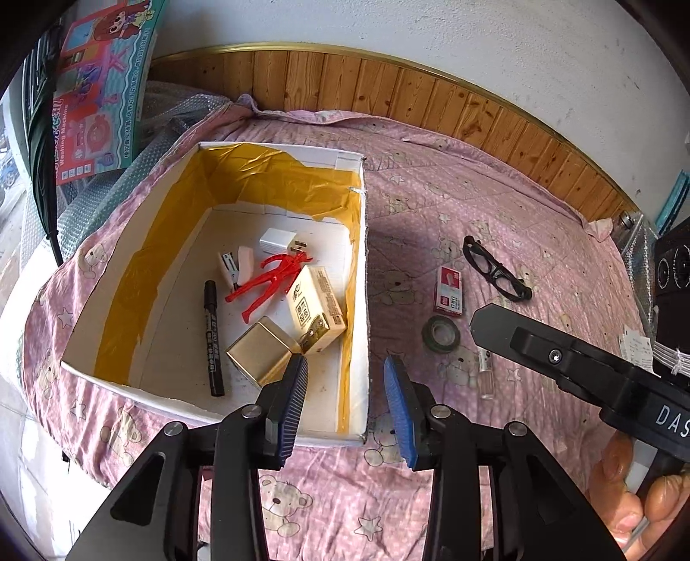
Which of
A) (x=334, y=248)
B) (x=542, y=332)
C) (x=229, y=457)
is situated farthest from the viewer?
(x=334, y=248)

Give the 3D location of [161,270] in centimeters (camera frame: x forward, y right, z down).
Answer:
(25.5, -21.4, -2.5)

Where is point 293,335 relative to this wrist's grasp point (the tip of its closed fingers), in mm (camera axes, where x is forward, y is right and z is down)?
(147, -55, 12)

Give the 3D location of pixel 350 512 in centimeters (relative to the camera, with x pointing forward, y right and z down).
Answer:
(18.2, 0.5, 20.3)

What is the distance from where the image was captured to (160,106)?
39.8 centimetres

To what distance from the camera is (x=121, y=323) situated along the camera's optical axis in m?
0.186

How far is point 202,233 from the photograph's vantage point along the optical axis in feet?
1.100

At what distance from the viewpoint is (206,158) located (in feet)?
0.943

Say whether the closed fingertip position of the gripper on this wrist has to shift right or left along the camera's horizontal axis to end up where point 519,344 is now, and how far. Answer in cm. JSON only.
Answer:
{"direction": "right", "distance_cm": 7.0}

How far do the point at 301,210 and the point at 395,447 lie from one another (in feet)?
1.077

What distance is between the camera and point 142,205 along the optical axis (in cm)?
19.9

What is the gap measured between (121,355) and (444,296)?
379 millimetres

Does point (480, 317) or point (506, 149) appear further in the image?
point (506, 149)

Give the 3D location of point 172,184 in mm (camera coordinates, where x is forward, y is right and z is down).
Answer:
(244, -202, -127)

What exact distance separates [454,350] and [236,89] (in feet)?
2.586

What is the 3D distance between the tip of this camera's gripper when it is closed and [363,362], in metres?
0.025

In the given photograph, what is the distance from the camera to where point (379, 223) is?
406mm

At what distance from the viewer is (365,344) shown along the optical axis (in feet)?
0.505

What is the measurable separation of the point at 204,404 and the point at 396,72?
2.409ft

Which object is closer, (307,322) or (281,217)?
(307,322)

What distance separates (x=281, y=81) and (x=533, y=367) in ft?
2.467

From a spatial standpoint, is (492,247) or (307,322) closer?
(307,322)

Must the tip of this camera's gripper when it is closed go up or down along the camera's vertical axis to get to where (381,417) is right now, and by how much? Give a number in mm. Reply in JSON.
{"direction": "down", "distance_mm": 91}

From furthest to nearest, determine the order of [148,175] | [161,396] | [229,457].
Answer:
[148,175] > [161,396] > [229,457]

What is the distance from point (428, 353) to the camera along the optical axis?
29.2 centimetres

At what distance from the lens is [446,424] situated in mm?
69

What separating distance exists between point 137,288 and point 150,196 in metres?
0.097
